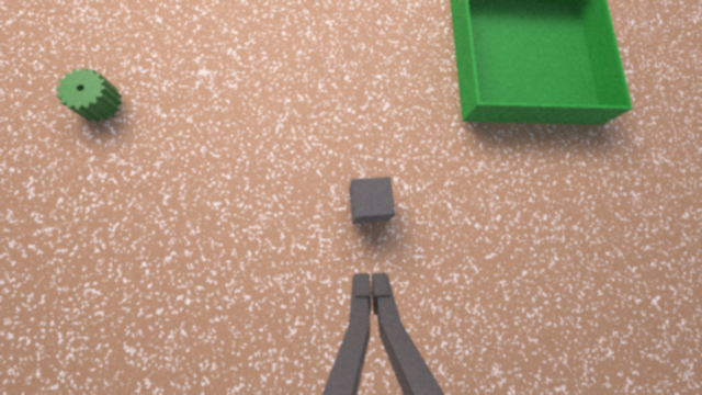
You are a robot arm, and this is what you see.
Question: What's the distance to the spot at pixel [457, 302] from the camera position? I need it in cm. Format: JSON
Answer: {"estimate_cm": 25.5}

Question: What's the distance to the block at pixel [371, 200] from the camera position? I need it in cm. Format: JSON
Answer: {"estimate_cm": 23.8}

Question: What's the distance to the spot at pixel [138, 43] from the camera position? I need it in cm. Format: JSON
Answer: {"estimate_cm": 28.7}

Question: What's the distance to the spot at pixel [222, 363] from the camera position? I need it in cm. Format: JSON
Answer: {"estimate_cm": 23.3}

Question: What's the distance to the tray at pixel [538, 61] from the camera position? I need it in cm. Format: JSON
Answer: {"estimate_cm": 31.1}

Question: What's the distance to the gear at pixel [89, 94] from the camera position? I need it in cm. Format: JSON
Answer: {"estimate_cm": 24.8}

